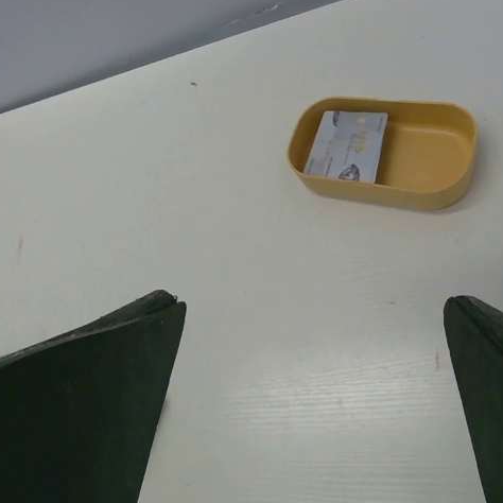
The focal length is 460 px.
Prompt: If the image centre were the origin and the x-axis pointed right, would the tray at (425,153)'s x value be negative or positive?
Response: Positive.

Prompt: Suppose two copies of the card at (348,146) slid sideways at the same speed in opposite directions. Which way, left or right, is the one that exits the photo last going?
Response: Left.

